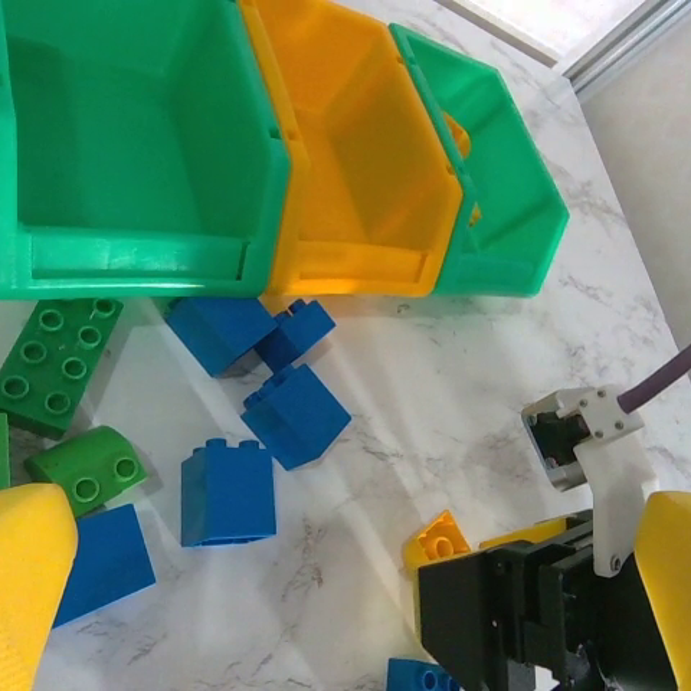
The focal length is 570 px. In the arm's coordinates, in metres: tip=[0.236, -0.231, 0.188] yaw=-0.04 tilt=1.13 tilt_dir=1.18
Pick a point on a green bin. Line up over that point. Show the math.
Green bin: at (131, 166)
Going straight down, the gripper lands at: (115, 583)
Error right in the picture ≈ -0.028 m (measured in the arm's xy plane; from this camera angle, the point appears right of the landing spot)
Error up in the picture ≈ 0.208 m
Picture right, in the arm's axes = (cos(yaw), sin(yaw)) = (cos(-0.04), sin(-0.04)) = (0.999, -0.040)
Picture up, in the arm's axes = (-sin(yaw), cos(yaw)) = (0.040, 0.999)
Move = error right × picture right + error up × picture up = -0.028 × (0.999, -0.040) + 0.208 × (0.040, 0.999) = (-0.020, 0.209) m
Target = tip + move = (0.236, -0.231) + (-0.020, 0.209) = (0.216, -0.022) m
Distance to move = √((-0.020)² + 0.209²) = 0.210 m
Already lined up (within 0.02 m)? 0.210 ≥ 0.02, so no
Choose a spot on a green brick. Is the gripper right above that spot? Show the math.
Green brick: at (42, 380)
Going straight down, the gripper lands at: (115, 583)
Error right in the picture ≈ -0.041 m
Error up in the picture ≈ 0.073 m
Picture right, in the arm's axes = (cos(yaw), sin(yaw)) = (cos(-0.04), sin(-0.04)) = (0.999, -0.040)
Picture up, in the arm's axes = (-sin(yaw), cos(yaw)) = (0.040, 0.999)
Move = error right × picture right + error up × picture up = -0.041 × (0.999, -0.040) + 0.073 × (0.040, 0.999) = (-0.038, 0.075) m
Target = tip + move = (0.236, -0.231) + (-0.038, 0.075) = (0.198, -0.156) m
Distance to move = √((-0.038)² + 0.075²) = 0.084 m
Lined up (within 0.02 m)? 0.084 ≥ 0.02, so no
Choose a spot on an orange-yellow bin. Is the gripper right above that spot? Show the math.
Orange-yellow bin: at (375, 193)
Going straight down, the gripper lands at: (115, 583)
Error right in the picture ≈ 0.118 m
Error up in the picture ≈ 0.252 m
Picture right, in the arm's axes = (cos(yaw), sin(yaw)) = (cos(-0.04), sin(-0.04)) = (0.999, -0.040)
Picture up, in the arm's axes = (-sin(yaw), cos(yaw)) = (0.040, 0.999)
Move = error right × picture right + error up × picture up = 0.118 × (0.999, -0.040) + 0.252 × (0.040, 0.999) = (0.128, 0.247) m
Target = tip + move = (0.236, -0.231) + (0.128, 0.247) = (0.364, 0.016) m
Distance to move = √(0.128² + 0.247²) = 0.278 m
Lined up (within 0.02 m)? 0.278 ≥ 0.02, so no
